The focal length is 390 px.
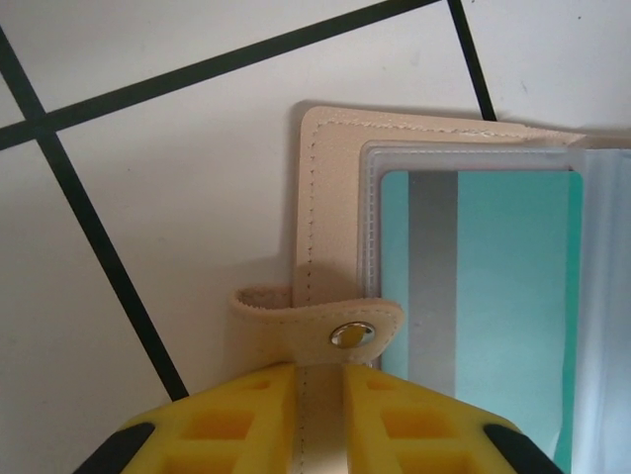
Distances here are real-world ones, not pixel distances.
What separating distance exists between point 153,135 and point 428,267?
2.71 inches

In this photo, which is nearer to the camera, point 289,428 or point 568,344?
point 289,428

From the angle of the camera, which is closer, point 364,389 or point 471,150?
point 364,389

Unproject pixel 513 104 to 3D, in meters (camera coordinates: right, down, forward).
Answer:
(0.053, -0.036, 0.105)

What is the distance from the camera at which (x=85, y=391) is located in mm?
83

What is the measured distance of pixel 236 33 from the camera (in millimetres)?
85

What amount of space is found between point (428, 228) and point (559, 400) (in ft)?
0.20

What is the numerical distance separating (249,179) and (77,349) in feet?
0.17

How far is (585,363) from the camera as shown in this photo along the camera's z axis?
4.21 inches

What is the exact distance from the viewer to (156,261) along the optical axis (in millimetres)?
85

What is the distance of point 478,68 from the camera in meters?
0.10

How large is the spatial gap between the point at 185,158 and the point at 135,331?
0.129ft

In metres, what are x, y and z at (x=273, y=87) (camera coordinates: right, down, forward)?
(-0.009, -0.034, 0.088)

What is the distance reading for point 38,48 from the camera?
76 mm

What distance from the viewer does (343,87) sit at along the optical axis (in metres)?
0.09

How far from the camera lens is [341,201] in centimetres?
9.1

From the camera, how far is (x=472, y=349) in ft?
0.32

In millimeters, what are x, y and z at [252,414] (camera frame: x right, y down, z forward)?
(-11, 32, 69)

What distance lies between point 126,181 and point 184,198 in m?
0.01

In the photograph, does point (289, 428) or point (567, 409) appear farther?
point (567, 409)

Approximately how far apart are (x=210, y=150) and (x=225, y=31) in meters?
0.03
